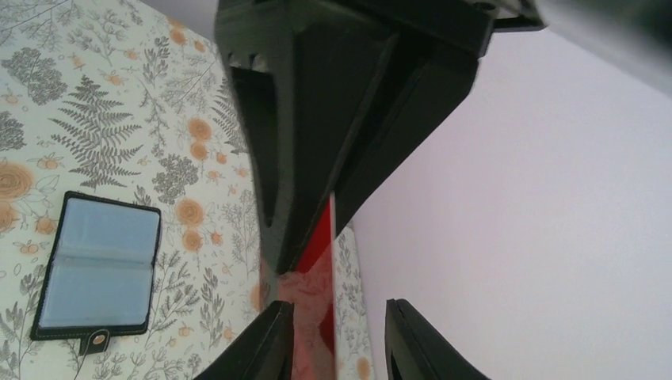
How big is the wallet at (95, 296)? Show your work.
Real size: about 17.0 cm
Endpoints: (84, 354), (115, 200)
Size in pixels = sqrt((115 - 84)^2 + (354 - 200)^2) = 157 px
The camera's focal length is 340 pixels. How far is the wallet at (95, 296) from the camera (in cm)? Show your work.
Distance from the camera = focal length * real size / size in pixels = 340 * 17.0 / 157 = 36.8 cm
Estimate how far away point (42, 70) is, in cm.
40.7
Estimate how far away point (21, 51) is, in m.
0.398
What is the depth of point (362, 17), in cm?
6.3
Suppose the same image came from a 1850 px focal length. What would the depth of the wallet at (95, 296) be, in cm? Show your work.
Distance from the camera = focal length * real size / size in pixels = 1850 * 17.0 / 157 = 200.3 cm
